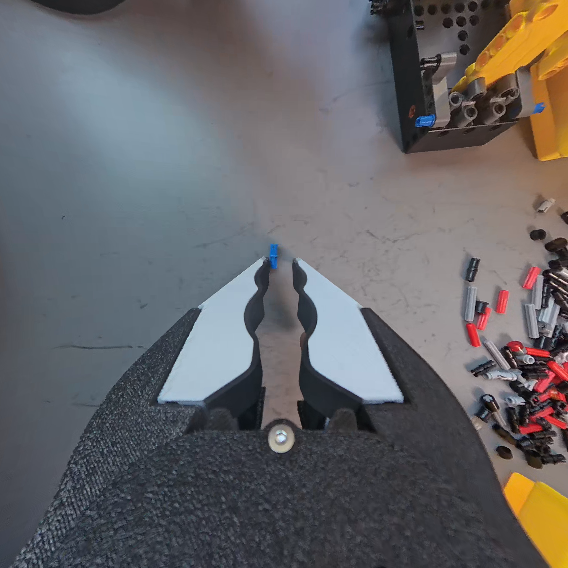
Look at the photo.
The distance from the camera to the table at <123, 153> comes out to 149 millimetres.
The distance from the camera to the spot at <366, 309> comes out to 94 millimetres.
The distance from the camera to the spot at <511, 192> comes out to 165 millimetres.
